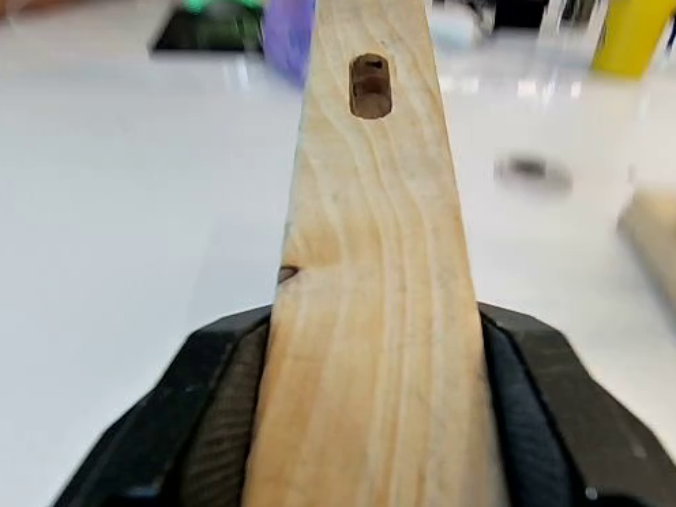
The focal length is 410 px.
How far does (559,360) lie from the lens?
62mm

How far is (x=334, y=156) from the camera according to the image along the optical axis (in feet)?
0.360

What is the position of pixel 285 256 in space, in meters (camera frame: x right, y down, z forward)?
(-0.012, 0.001, 0.093)

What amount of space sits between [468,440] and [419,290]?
1.20 inches

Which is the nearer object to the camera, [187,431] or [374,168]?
[187,431]

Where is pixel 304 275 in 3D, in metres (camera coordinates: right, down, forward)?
(-0.007, 0.005, 0.090)

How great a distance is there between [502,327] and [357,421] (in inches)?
1.23

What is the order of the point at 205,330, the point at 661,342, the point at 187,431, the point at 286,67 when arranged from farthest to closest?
1. the point at 286,67
2. the point at 661,342
3. the point at 205,330
4. the point at 187,431

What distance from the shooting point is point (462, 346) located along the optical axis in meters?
0.076

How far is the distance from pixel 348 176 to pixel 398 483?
2.78 inches

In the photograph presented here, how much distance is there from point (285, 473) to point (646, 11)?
647 millimetres

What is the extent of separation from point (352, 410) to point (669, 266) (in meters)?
0.224

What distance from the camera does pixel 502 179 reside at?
1.055 ft

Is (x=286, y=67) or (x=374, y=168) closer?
(x=374, y=168)

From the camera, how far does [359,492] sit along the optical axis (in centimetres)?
6.3

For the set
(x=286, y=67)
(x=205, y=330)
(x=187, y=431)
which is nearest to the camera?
(x=187, y=431)

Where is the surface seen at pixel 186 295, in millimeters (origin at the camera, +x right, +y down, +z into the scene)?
(-76, 21, 213)

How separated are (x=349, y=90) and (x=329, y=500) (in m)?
0.104

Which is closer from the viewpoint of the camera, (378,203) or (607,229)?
(378,203)

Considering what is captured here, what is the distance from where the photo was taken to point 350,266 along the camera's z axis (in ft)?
0.295

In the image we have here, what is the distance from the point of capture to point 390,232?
94 mm

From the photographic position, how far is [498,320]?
7.7 centimetres

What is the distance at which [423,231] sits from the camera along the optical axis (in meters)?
0.094
